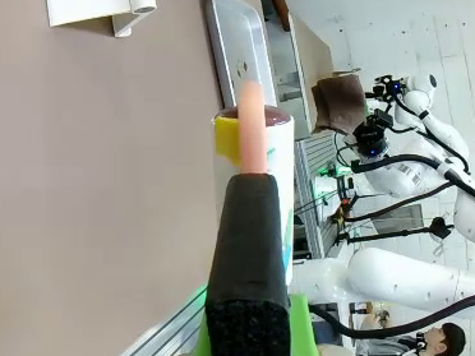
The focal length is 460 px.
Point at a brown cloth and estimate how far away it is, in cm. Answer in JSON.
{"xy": [339, 96], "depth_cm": 102.5}
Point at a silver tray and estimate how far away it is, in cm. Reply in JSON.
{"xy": [234, 21], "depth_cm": 95.9}
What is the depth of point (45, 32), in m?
0.406
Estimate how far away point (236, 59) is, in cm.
94.8
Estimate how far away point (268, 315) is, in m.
0.104
